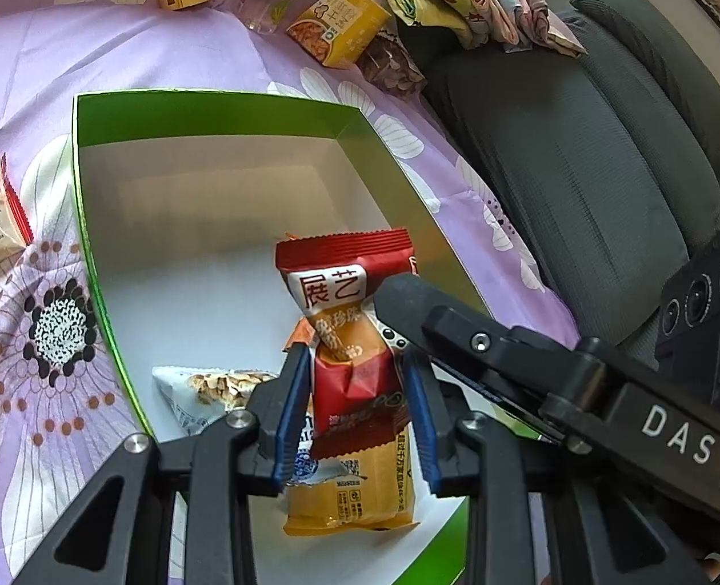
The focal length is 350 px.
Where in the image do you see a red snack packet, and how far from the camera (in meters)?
(349, 327), 0.123 meters

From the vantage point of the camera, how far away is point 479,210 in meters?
0.45

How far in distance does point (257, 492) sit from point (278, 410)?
0.88 inches

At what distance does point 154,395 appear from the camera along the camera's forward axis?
0.471ft

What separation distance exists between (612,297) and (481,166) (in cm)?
34.2

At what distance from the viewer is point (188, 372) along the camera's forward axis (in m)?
0.14

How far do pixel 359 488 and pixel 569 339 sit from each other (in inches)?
19.61

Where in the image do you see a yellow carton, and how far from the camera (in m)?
(343,24), 0.353 m

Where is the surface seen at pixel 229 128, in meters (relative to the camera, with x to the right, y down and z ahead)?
(-0.081, -0.099, 0.187)

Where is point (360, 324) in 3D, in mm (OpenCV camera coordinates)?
(0, 12, 125)

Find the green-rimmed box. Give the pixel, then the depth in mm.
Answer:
(215,115), 171 mm

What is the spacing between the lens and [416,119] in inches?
19.15

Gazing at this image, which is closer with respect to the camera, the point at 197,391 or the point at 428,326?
the point at 428,326

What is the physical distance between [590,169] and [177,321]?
65.8 cm

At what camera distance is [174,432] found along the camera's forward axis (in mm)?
141

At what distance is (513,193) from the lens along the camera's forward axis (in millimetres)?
550

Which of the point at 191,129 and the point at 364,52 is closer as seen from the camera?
the point at 191,129

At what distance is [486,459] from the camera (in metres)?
0.07

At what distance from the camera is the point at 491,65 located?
54.9 centimetres

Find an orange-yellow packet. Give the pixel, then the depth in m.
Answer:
[358,498], 0.151 m
